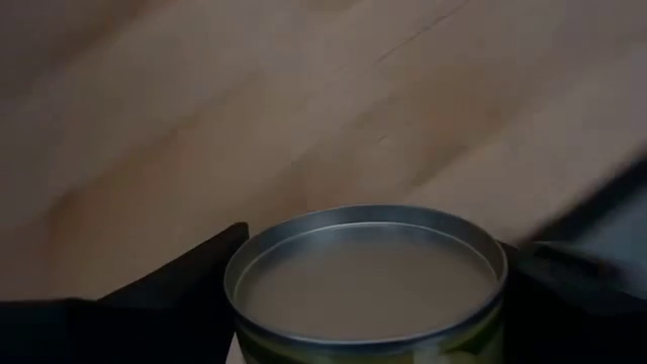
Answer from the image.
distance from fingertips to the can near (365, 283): 3 cm
